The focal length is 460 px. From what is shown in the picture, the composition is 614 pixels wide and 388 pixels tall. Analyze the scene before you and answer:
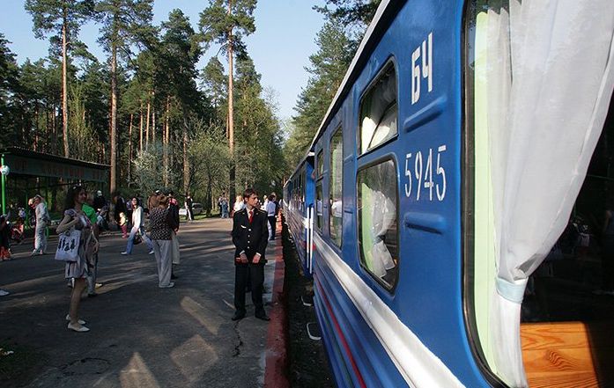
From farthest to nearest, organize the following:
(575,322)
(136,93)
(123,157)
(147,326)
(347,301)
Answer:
(123,157)
(136,93)
(147,326)
(347,301)
(575,322)

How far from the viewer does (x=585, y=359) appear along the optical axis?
6.20ft

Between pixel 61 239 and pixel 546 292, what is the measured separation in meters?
5.29

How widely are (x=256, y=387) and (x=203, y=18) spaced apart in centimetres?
3431

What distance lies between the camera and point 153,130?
46062 mm

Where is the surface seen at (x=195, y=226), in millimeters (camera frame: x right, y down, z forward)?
(-5776, 1683, 23547)

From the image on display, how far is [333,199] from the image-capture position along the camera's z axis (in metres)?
4.65

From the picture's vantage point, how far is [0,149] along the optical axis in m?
14.8

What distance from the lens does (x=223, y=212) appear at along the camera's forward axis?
33.7 m

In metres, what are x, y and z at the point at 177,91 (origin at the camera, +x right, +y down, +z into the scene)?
(-11.26, -8.96, 39.66)

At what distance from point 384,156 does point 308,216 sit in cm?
669

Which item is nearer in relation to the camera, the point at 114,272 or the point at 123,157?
the point at 114,272

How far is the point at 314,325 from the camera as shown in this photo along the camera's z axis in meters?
6.74

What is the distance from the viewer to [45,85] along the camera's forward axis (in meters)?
46.5

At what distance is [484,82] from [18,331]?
611cm

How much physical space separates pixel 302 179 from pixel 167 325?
5943 mm

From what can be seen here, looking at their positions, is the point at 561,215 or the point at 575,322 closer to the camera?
the point at 561,215

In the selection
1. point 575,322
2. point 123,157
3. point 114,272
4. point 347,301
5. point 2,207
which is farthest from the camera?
point 123,157

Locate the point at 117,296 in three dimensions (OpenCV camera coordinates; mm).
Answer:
(-3072, 1658, 7398)

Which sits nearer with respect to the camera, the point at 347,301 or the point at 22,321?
the point at 347,301

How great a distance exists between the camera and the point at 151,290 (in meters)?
7.81

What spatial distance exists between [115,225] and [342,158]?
65.2 feet

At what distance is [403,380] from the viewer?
1.79 m
